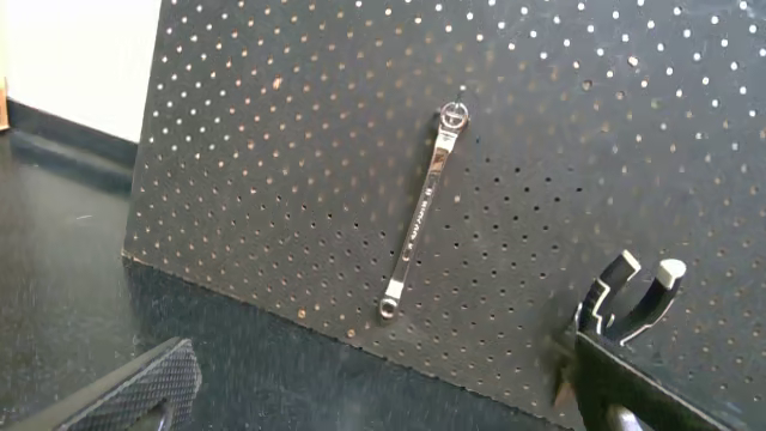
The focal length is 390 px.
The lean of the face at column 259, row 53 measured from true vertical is 9 degrees.
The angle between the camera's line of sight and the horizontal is 22 degrees.
